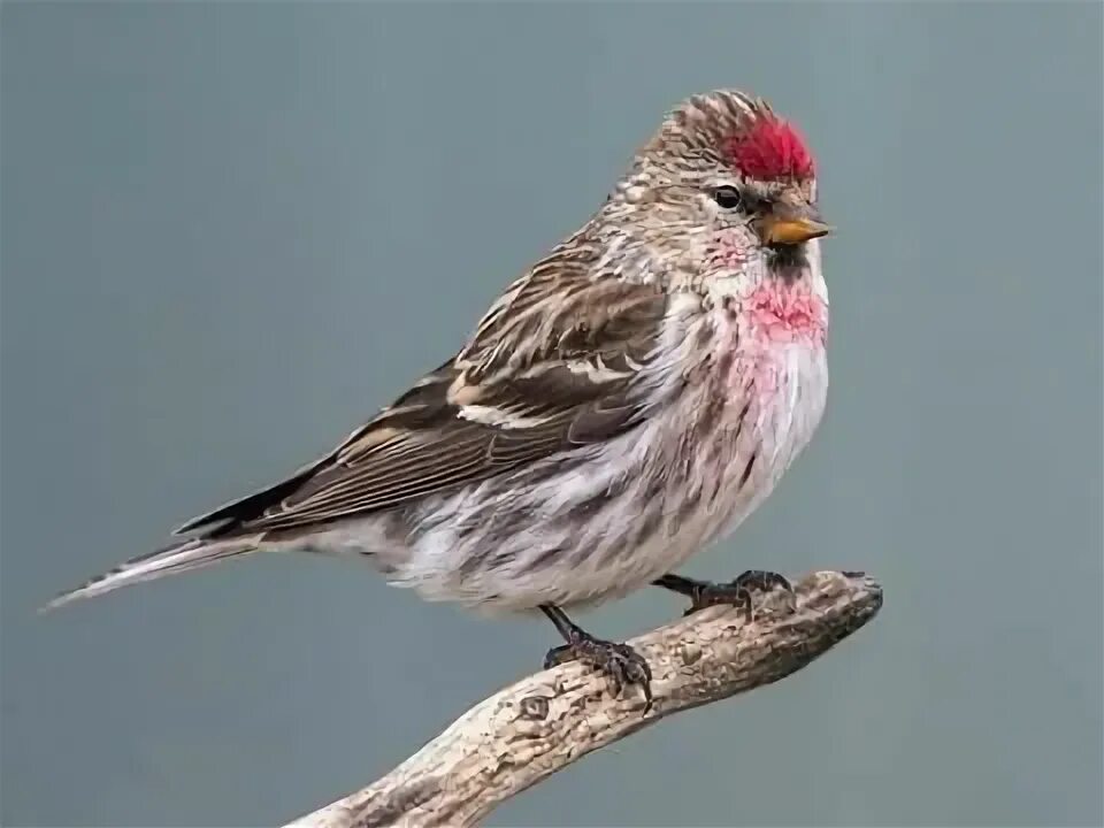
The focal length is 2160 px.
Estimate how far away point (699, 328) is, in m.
0.30
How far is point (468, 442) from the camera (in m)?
0.31
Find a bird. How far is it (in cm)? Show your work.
Position in the image: (585, 405)
Edge pixels: (51, 606), (821, 221)
Size in pixels = √((821 − 51)² + (606 − 221)²) = 861 px
Actual size ≈ 12.3 cm
Depth = focal length × actual size / size in pixels = 2160 × 12.3 / 861 = 30.9 cm
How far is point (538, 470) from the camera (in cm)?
30.9
